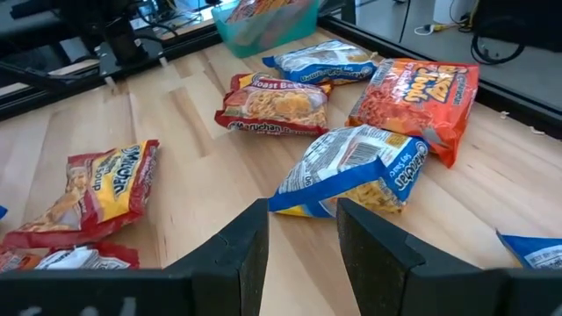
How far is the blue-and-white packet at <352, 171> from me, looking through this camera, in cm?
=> 21.5 centimeters
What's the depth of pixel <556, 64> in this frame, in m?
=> 1.669 meters
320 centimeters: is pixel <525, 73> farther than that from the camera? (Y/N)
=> N
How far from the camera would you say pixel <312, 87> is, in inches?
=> 13.5 inches
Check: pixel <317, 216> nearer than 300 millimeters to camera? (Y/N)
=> Y
